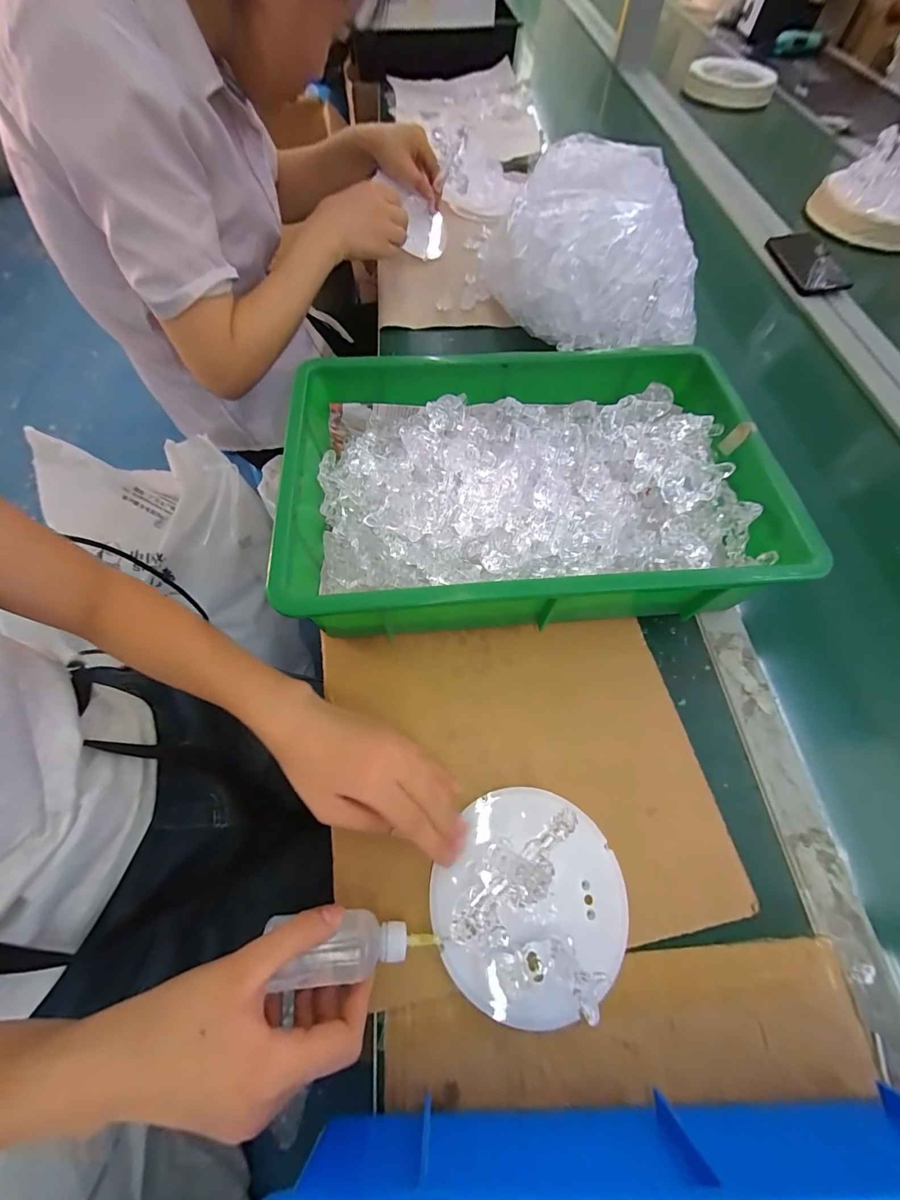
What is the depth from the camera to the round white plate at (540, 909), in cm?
27.0
